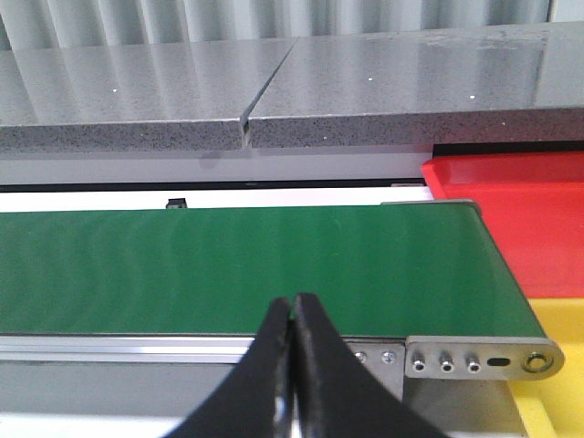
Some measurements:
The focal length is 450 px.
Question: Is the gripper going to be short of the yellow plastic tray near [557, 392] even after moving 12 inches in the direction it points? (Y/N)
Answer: N

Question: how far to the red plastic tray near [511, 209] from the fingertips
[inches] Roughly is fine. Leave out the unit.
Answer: 17

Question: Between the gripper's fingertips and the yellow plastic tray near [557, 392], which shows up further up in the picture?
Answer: the gripper's fingertips

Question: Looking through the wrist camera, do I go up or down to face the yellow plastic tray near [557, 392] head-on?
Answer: down

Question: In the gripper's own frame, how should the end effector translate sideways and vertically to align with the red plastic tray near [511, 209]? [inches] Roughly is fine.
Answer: 9 to the right, 4 down

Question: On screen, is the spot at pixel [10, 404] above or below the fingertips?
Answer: below

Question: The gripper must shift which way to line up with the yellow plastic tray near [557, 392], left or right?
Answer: right

